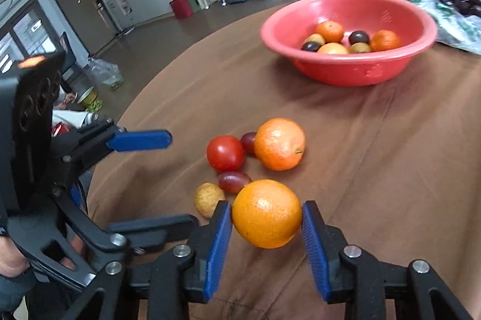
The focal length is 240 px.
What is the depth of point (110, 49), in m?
3.494
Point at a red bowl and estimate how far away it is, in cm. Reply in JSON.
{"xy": [370, 12], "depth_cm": 25.7}
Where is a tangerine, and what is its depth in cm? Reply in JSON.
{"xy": [266, 213], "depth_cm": 10.9}
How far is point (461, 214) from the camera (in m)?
0.116
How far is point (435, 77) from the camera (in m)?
0.197
